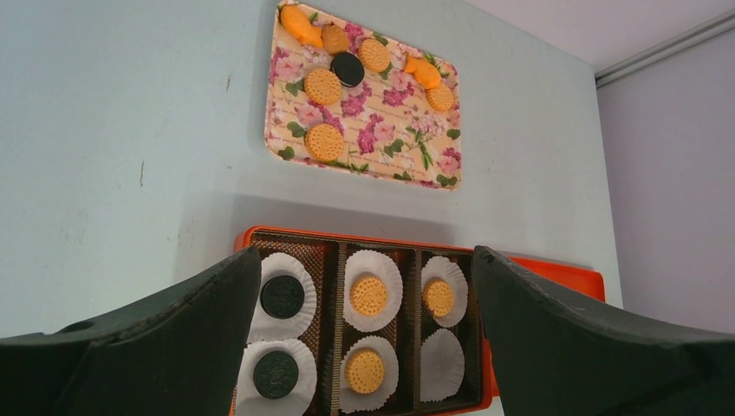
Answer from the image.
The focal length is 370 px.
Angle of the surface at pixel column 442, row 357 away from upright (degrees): 77 degrees
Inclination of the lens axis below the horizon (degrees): 59 degrees
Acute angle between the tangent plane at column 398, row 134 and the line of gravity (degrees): 90 degrees
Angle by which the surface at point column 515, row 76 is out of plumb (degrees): 90 degrees
